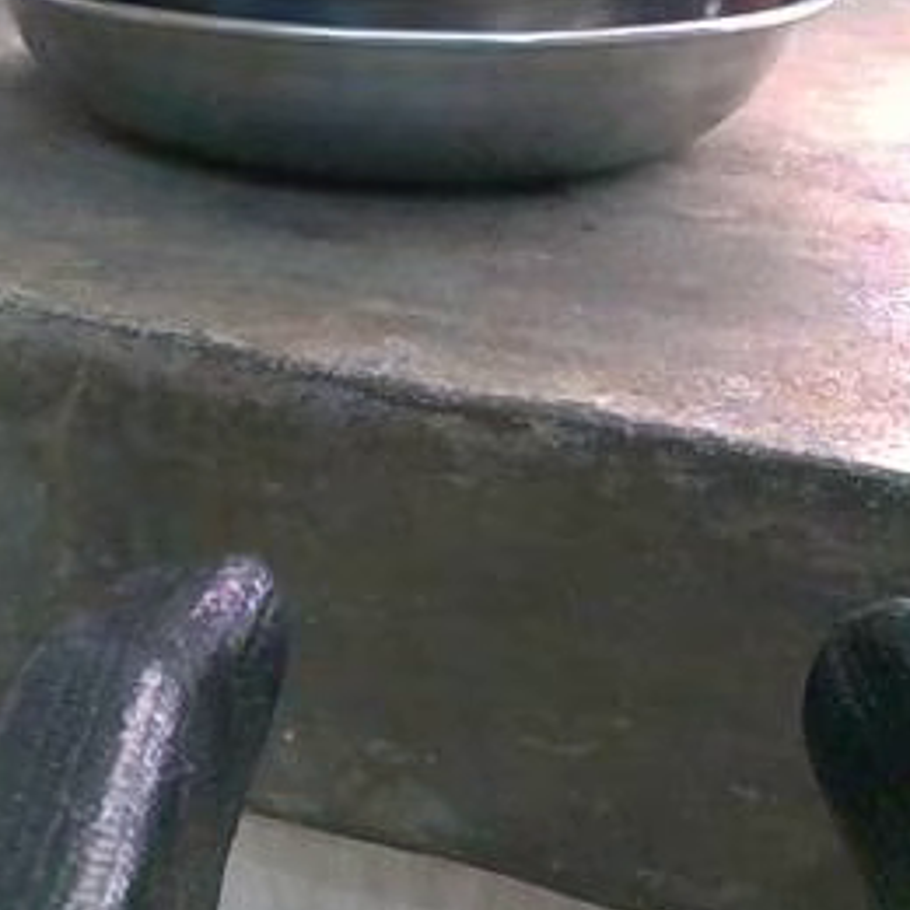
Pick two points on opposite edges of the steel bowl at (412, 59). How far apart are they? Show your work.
Actual size ~ 12.9 cm
Edge pixels: (34, 52), (769, 67)
Size in pixels = sqrt((769 - 34)**2 + (67 - 52)**2) = 735 px
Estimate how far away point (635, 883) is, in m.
0.200
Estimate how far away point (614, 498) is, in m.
0.172
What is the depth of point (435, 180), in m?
0.243
